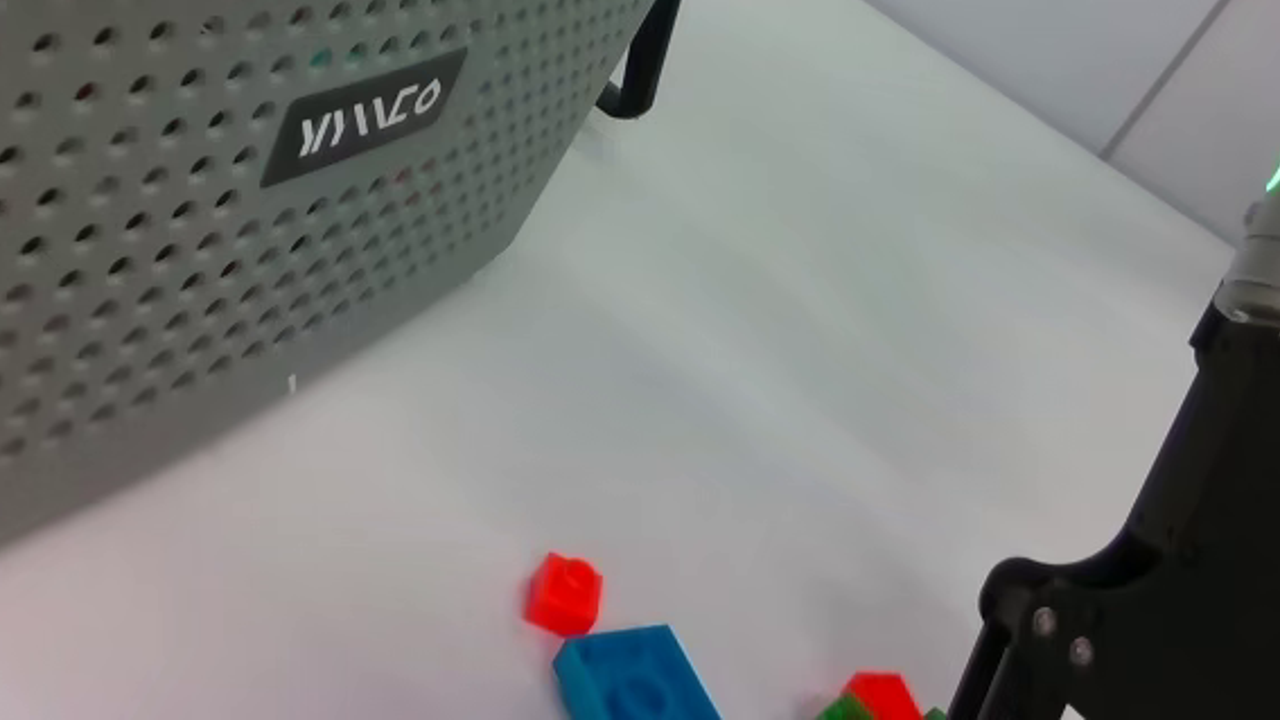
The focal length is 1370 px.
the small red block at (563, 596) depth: 33 cm
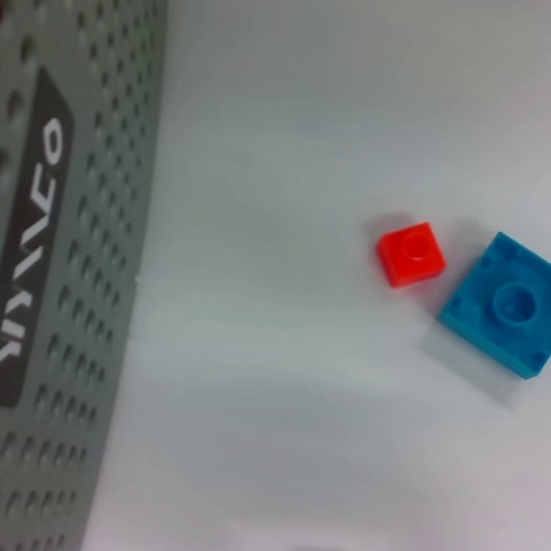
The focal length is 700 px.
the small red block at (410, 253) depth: 21 cm
